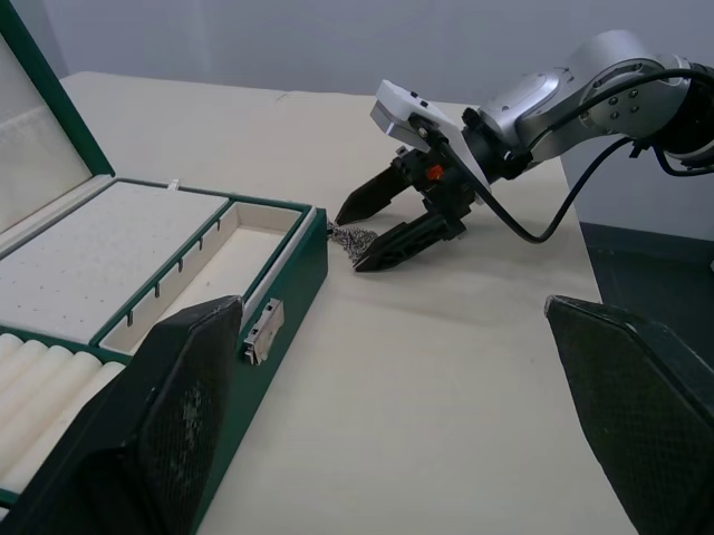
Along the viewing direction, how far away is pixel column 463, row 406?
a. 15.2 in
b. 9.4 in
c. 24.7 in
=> b.
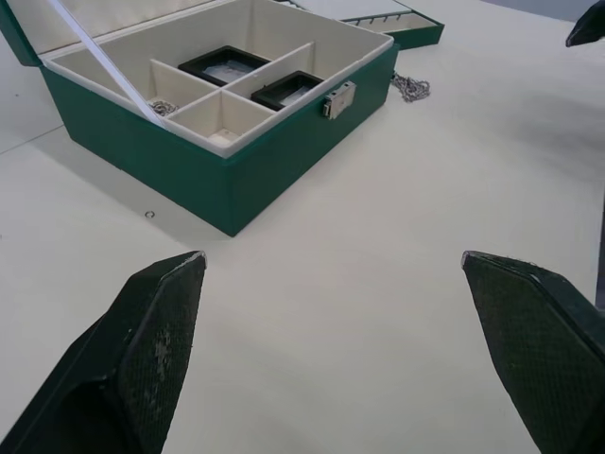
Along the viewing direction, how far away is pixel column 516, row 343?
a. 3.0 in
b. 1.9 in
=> a.
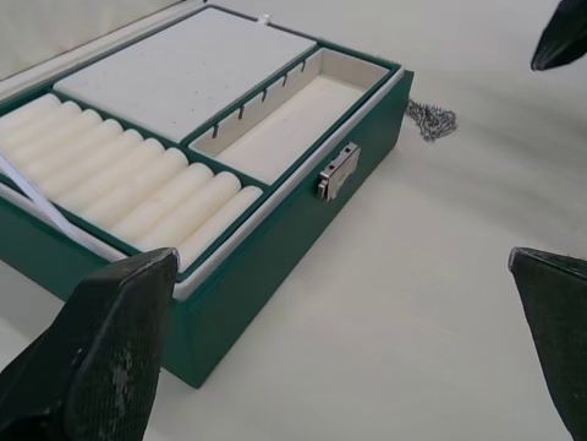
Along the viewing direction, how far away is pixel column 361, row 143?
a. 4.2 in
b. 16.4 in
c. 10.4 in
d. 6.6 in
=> c.
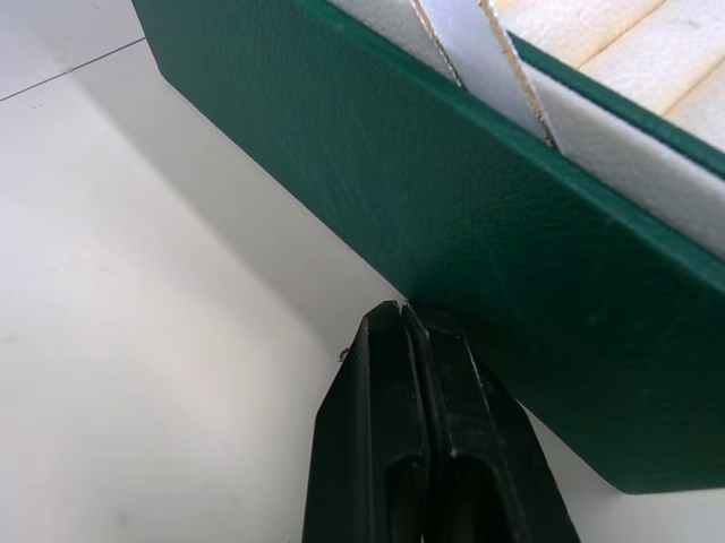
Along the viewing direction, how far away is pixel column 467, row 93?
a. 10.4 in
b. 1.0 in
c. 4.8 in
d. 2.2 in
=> d.
